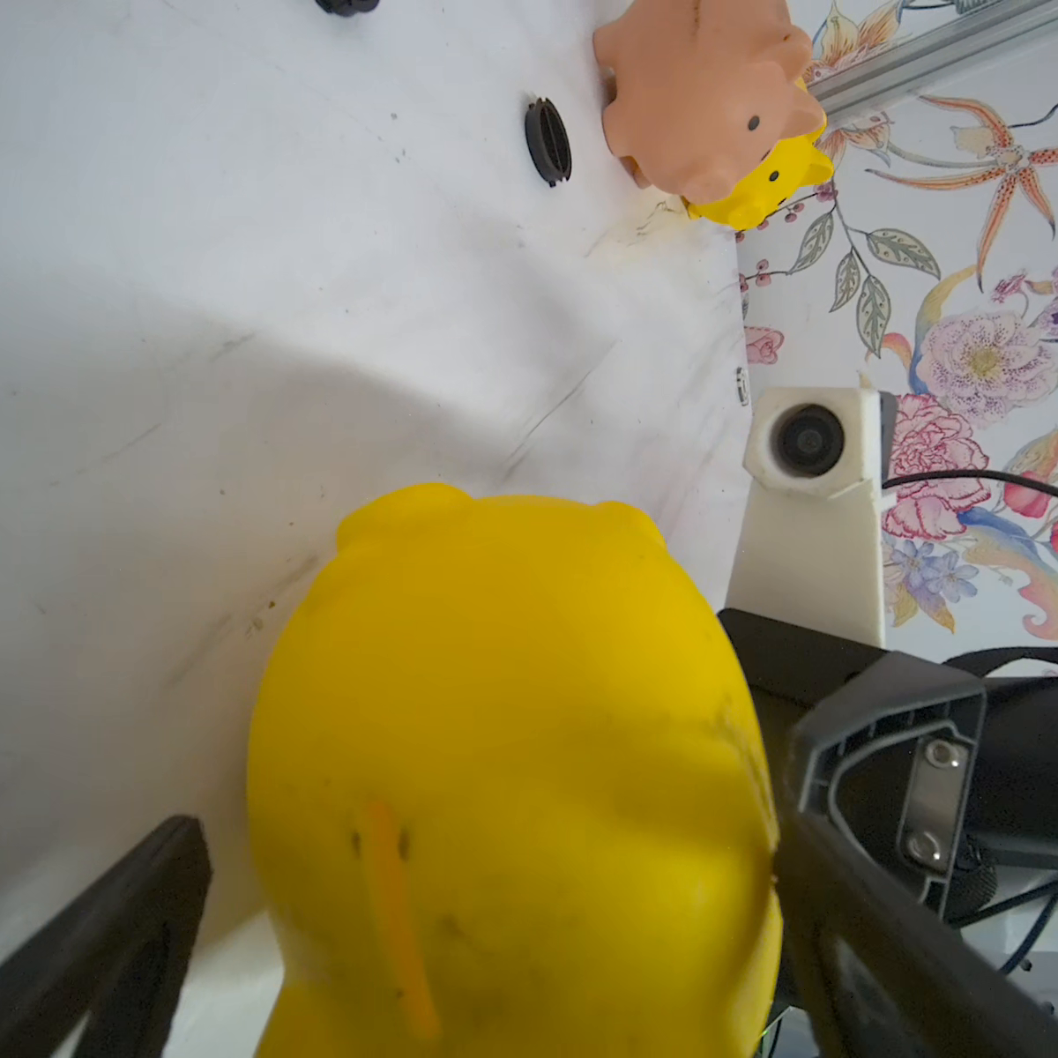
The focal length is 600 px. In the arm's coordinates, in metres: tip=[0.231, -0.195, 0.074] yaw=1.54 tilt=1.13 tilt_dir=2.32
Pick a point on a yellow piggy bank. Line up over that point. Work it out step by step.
Yellow piggy bank: pixel (515, 824)
Where the gripper would land: (251, 800)
Offset right in the picture ≈ -0.011 m (as if seen from straight overhead; perspective puts the point's pixel right of the landing spot)
Offset up in the picture ≈ 0.008 m (as if seen from straight overhead; perspective puts the point's pixel below the landing spot)
Picture right, in the arm's axes = (cos(yaw), sin(yaw)) = (cos(1.54), sin(1.54)) = (0.031, 1.000)
Picture up, in the arm's axes = (-sin(yaw), cos(yaw)) = (-1.000, 0.031)
Move = offset right × picture right + offset up × picture up = -0.011 × (0.031, 1.000) + 0.008 × (-1.000, 0.031) = (-0.008, -0.011) m
Target = tip + move = (0.231, -0.195) + (-0.008, -0.011) = (0.223, -0.206) m
Length of the move = √((-0.008)² + (-0.011)²) = 0.014 m
Already lined up (within 0.02 m)? 0.014 < 0.02, so yes
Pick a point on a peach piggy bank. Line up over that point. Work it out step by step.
Peach piggy bank: pixel (704, 60)
Where the gripper would land: (251, 800)
Offset right in the picture ≈ 0.184 m
Offset up in the picture ≈ 0.312 m
Picture right, in the arm's axes = (cos(yaw), sin(yaw)) = (cos(1.54), sin(1.54)) = (0.031, 1.000)
Picture up, in the arm's axes = (-sin(yaw), cos(yaw)) = (-1.000, 0.031)
Move = offset right × picture right + offset up × picture up = 0.184 × (0.031, 1.000) + 0.312 × (-1.000, 0.031) = (-0.306, 0.194) m
Target = tip + move = (0.231, -0.195) + (-0.306, 0.194) = (-0.075, -0.001) m
Length of the move = √((-0.306)² + 0.194²) = 0.362 m
Already lined up (within 0.02 m)? 0.362 ≥ 0.02, so no
